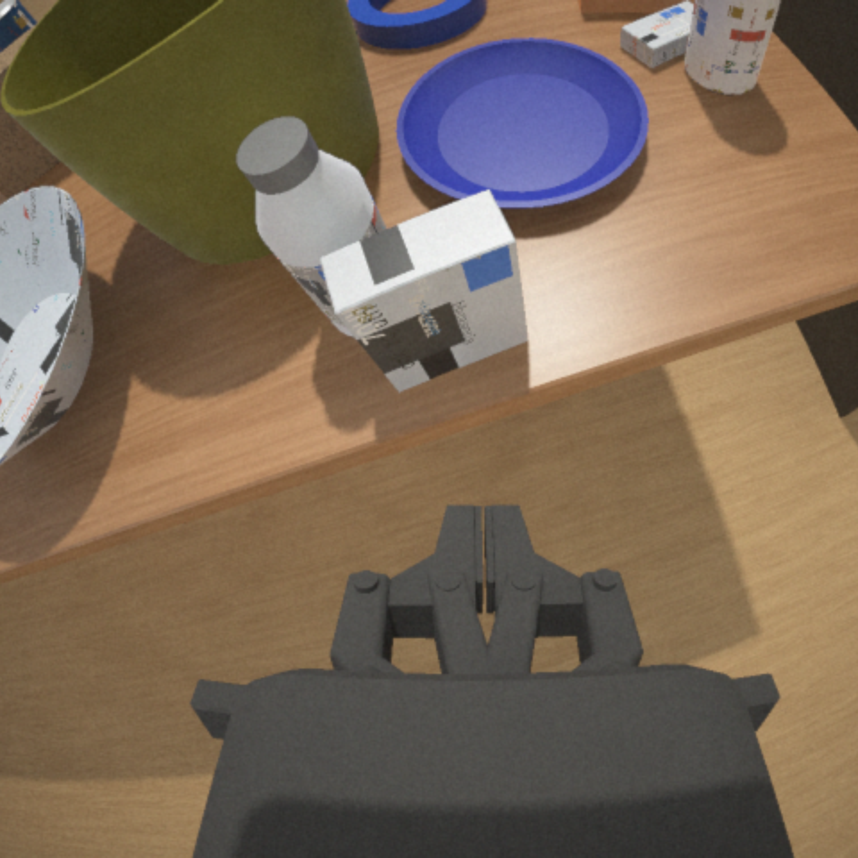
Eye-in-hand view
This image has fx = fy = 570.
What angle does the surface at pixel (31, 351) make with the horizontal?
0 degrees
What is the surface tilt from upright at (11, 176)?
0 degrees
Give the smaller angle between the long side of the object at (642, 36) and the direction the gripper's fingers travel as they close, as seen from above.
34 degrees
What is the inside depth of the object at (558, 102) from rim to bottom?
1.5 centimetres
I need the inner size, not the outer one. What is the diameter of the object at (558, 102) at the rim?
14.8 centimetres
